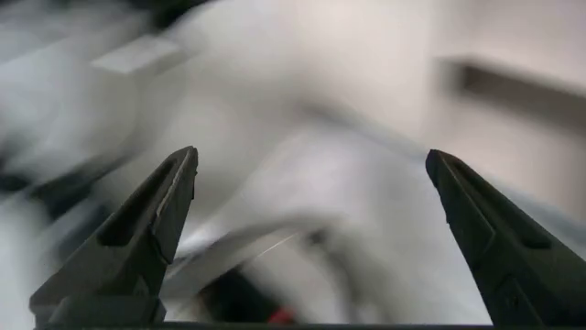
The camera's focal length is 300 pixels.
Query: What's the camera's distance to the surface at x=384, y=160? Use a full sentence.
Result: Along the camera's viewing axis, the surface at x=384, y=160 is 876 millimetres out.
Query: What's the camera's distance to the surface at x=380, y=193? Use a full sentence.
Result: Along the camera's viewing axis, the surface at x=380, y=193 is 835 millimetres out.
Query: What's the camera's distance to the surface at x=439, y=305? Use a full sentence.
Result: Along the camera's viewing axis, the surface at x=439, y=305 is 665 millimetres out.
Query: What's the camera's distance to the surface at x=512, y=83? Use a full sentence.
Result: Along the camera's viewing axis, the surface at x=512, y=83 is 422 millimetres out.
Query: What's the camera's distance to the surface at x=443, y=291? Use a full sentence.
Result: Along the camera's viewing axis, the surface at x=443, y=291 is 673 millimetres out.
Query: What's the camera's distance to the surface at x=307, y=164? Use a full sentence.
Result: Along the camera's viewing axis, the surface at x=307, y=164 is 970 millimetres out.
